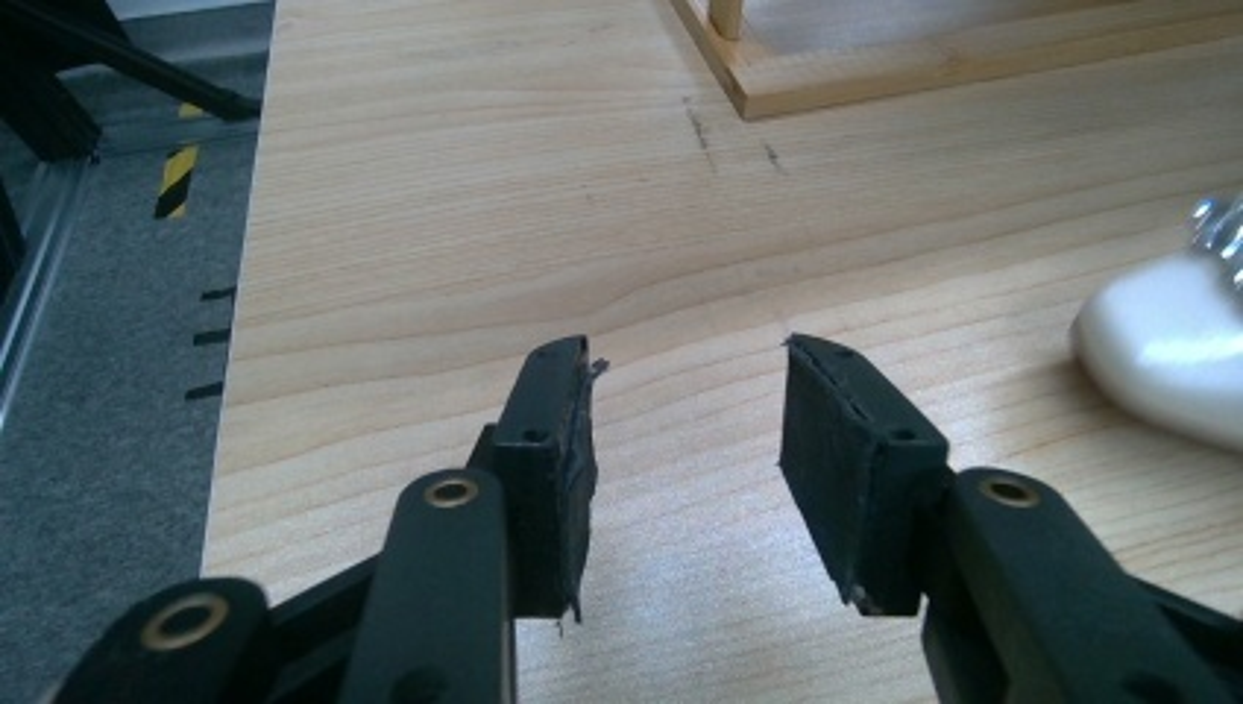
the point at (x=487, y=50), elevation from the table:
0 inches
